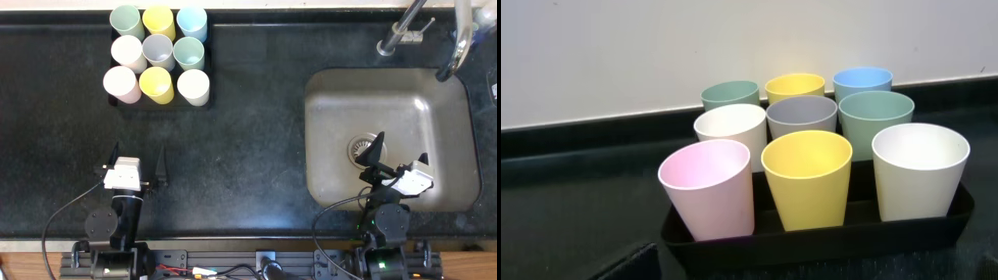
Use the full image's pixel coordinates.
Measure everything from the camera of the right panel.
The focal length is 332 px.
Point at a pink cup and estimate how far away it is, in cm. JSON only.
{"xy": [709, 189], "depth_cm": 24.7}
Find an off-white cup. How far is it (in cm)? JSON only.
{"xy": [920, 173], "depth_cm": 24.0}
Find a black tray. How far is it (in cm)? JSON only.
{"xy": [816, 245], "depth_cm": 27.1}
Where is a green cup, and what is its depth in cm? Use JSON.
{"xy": [877, 121], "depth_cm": 30.8}
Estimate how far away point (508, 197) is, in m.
0.42
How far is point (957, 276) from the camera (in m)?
0.26
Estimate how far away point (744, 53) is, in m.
0.45
